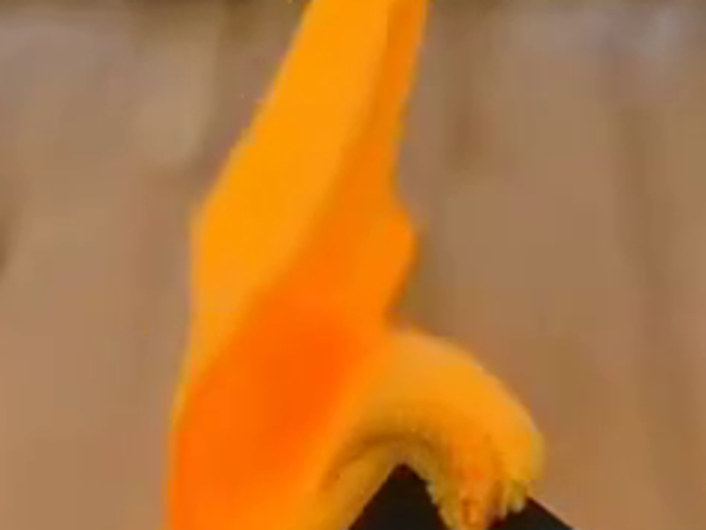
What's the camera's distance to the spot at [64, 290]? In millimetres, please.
The spot at [64, 290] sits about 502 millimetres away.
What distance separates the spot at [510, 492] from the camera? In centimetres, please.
9.5 centimetres or so.
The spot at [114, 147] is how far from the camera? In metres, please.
About 0.571 metres from the camera.
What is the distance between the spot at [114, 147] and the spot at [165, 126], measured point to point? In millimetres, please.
approx 32 millimetres
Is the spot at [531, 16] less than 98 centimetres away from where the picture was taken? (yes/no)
Yes
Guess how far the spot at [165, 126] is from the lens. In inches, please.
It's roughly 22.9 inches from the lens.
